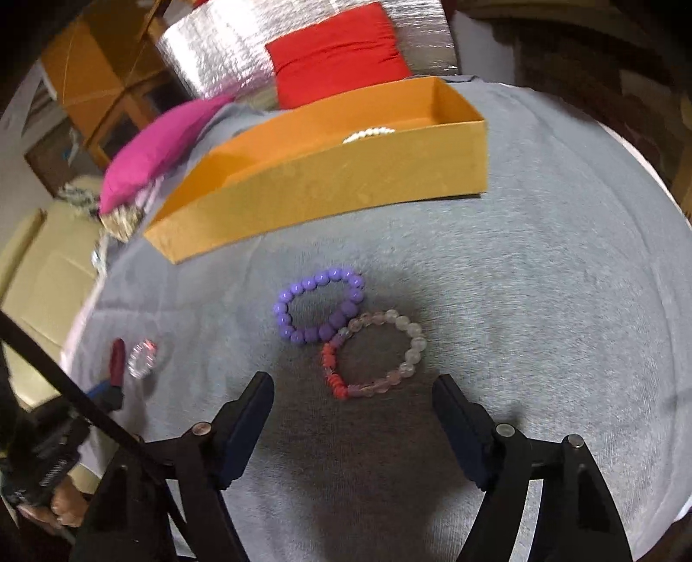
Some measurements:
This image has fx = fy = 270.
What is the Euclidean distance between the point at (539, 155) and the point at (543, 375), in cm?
22 centimeters

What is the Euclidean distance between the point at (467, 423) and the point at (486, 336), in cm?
7 centimeters

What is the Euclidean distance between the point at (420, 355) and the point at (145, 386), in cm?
25 centimeters

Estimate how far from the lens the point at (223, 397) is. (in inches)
6 inches

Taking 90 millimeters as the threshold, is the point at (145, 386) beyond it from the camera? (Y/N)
Y

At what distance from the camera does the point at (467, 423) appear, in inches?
3 inches

